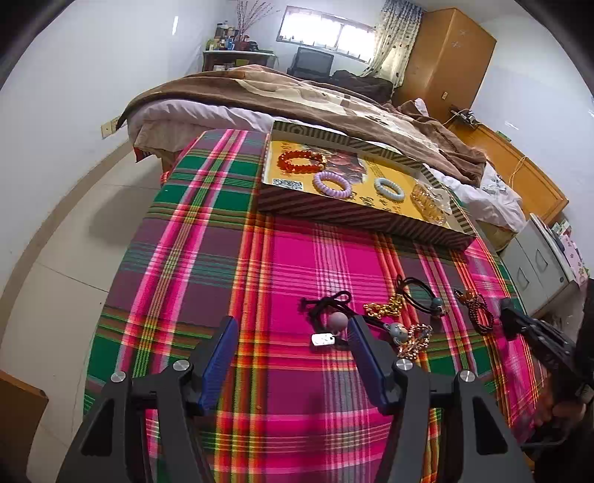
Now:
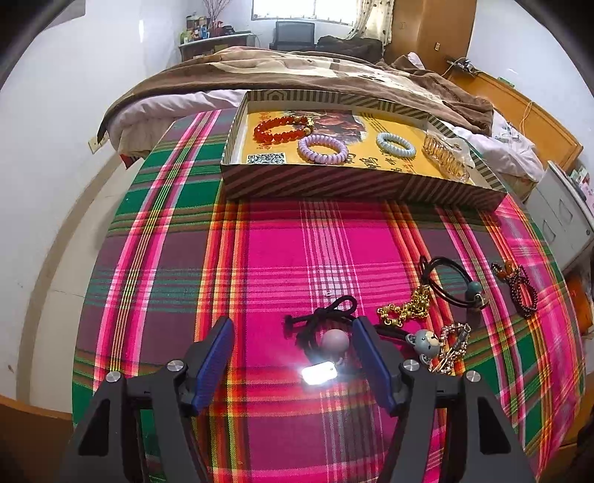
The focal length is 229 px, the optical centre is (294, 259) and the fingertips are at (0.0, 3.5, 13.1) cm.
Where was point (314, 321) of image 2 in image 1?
[321, 305]
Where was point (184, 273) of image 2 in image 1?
[222, 259]
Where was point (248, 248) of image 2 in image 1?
[273, 249]
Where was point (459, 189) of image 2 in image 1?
[434, 230]
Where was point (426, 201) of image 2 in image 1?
[407, 236]
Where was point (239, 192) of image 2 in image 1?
[268, 207]
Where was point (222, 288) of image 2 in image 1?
[253, 274]
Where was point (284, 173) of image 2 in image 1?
[304, 199]
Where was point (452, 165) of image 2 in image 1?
[433, 210]
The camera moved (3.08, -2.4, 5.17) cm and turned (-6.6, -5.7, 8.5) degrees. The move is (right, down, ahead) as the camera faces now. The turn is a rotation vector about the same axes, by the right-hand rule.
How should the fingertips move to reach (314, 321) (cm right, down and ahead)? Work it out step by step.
In image 1: (321, 305)
Lens distortion: small
Corrected for the turn = (321, 305) rotated by (6.6, 5.7, -8.5) degrees = (348, 273)
Disparity in y = 273 - 321 = -48 px
Pixels from centre = 273 - 259 = 14 px
Depth = (focal length * move down - pixels from centre * move ahead) / disparity = (229 * (-2.4) - 14 * 5.17) / (-48) = (-549.6 - 72.38) / (-48) = -621.98 / (-48) = 13.0 cm
Right of the camera = (x - centre x) * depth / focal length = (314 - 294) * 13.0 / 229 = 1.1 cm
Down from the camera = (y - centre y) * depth / focal length = (321 - 259) * 13.0 / 229 = 3.5 cm
Offset = (right, down, depth) - fingertips = (1.1, 3.5, 13.0) - (0.0, 3.5, 13.1) = (1.1, 0.0, -0.1) cm
Between the fingers? yes
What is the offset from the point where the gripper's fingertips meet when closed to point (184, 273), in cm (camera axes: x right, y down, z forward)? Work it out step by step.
In image 1: (222, 259)
Lens distortion: too large to triangulate
Depth ≈ 14.1 cm
Right of the camera ≈ -7.4 cm
Down from the camera ≈ 0.9 cm
Offset = (right, down, depth) - fingertips = (-7.4, 0.9, 14.1) - (0.0, 3.5, 13.1) = (-7.4, -2.6, 1.0) cm
Between the fingers? no
